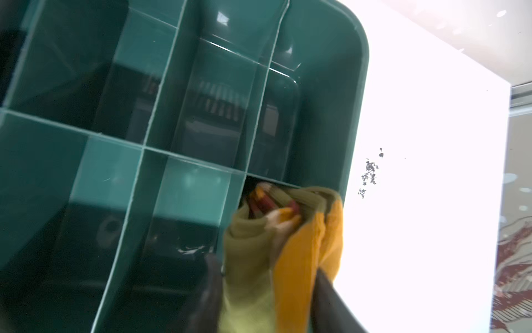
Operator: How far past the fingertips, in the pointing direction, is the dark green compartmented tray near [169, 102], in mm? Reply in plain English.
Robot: The along-axis distance from the fingertips to the dark green compartmented tray near [169, 102] works out to 71 mm.
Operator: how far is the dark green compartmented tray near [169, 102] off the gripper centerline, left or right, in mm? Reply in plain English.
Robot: The left/right displacement of the dark green compartmented tray near [169, 102] relative to the tool tip is 64 mm left.
